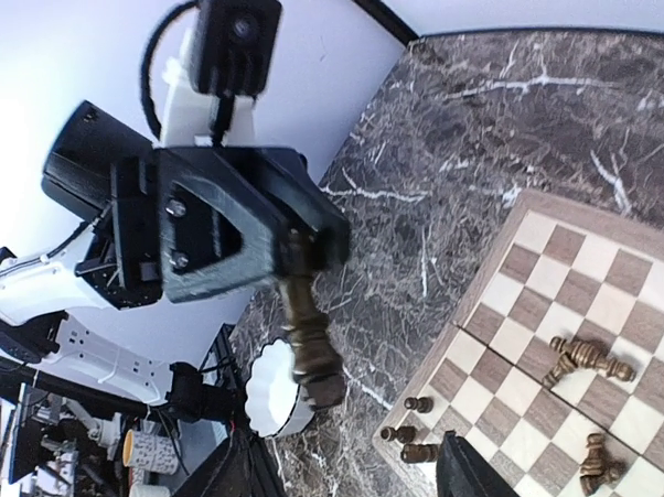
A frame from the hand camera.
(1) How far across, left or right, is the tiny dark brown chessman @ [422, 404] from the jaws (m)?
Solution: 0.069 m to the right
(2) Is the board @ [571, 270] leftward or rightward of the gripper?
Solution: right
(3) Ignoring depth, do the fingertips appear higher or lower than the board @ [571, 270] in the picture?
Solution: lower
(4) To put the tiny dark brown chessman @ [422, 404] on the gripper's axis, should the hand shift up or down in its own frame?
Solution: down
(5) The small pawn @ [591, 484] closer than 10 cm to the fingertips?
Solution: no
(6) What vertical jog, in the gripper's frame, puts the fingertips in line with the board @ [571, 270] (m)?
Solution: 0.028 m down
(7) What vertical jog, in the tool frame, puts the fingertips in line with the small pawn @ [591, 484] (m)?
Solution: 0.113 m down
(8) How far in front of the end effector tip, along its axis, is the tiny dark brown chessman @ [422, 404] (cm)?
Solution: about 16.4 cm
